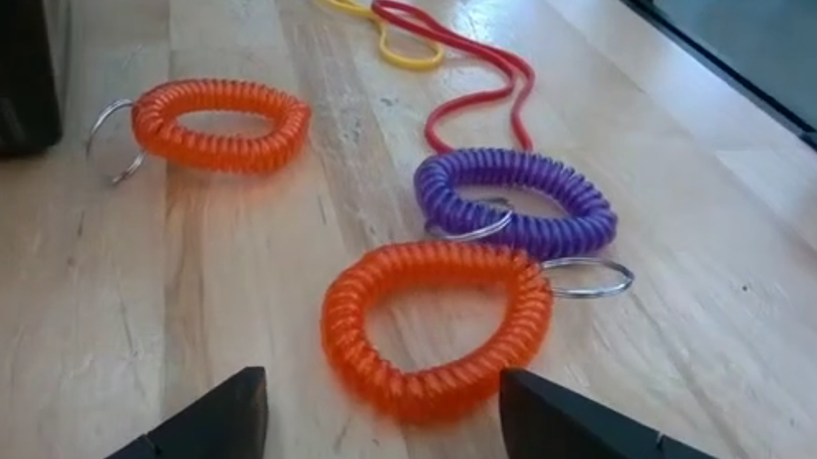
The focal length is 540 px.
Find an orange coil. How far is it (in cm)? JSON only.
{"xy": [431, 395], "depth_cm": 10.9}
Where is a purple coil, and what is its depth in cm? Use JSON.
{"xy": [552, 238], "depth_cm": 14.0}
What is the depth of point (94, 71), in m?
0.195
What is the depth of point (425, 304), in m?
0.133
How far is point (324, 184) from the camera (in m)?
0.161
